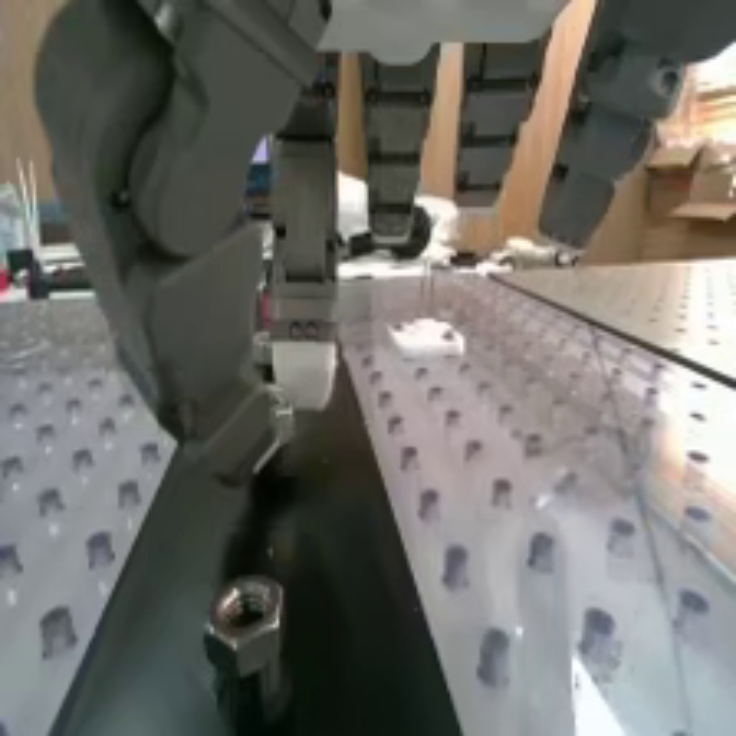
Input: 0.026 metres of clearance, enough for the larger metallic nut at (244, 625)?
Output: Yes
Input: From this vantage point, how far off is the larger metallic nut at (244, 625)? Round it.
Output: 0.08 metres
